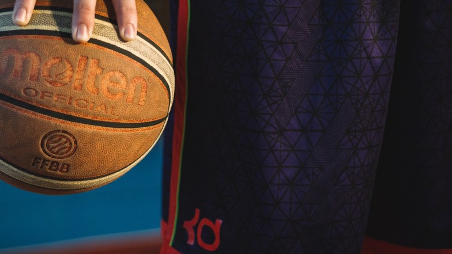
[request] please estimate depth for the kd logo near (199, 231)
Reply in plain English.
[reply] About 97.7 cm from the camera.
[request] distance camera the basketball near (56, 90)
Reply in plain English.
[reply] The basketball near (56, 90) sits about 85.9 cm away.
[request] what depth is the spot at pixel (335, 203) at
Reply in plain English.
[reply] Roughly 93.0 cm.
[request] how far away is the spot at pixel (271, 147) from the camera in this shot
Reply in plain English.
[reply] Close to 92.1 cm.
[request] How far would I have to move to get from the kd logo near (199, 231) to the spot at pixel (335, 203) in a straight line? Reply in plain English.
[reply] It's about 15.9 cm.
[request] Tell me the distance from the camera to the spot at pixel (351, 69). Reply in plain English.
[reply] Depth: 92.0 cm.
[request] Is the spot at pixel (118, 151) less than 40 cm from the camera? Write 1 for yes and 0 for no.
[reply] 0
